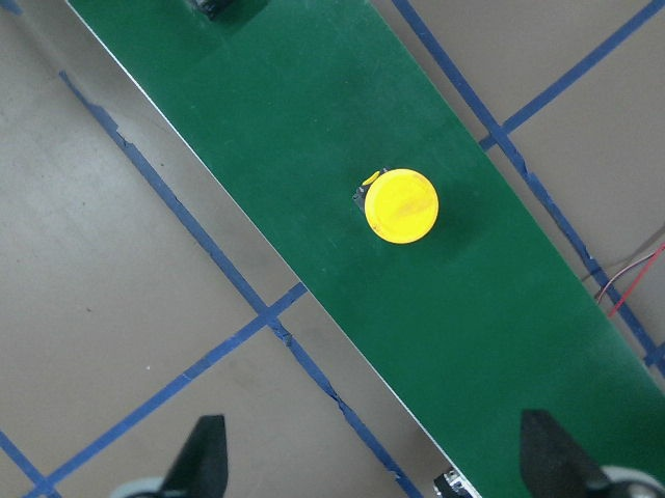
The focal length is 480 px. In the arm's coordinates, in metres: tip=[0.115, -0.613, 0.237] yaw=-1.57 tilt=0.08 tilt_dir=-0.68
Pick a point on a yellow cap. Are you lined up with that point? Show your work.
Yellow cap: at (400, 201)
Going straight down, the gripper lands at: (340, 321)
Gap right in the image: about 0.034 m
Gap up in the image: about 0.078 m
Image right, in the arm's axes = (cos(yaw), sin(yaw)) = (cos(-1.57), sin(-1.57)) = (0.001, -1.000)
Image up, in the arm's axes = (-sin(yaw), cos(yaw)) = (1.000, 0.001)
Move = gap right * image right + gap up * image up = 0.034 * (0.001, -1.000) + 0.078 * (1.000, 0.001) = (0.078, -0.034) m
Goal = tip + move = (0.115, -0.613) + (0.078, -0.034) = (0.193, -0.647) m
Distance to move = sqrt(0.078^2 + (-0.034)^2) = 0.085 m
Lined up (within 0.02 m)? 0.085 >= 0.02, so no
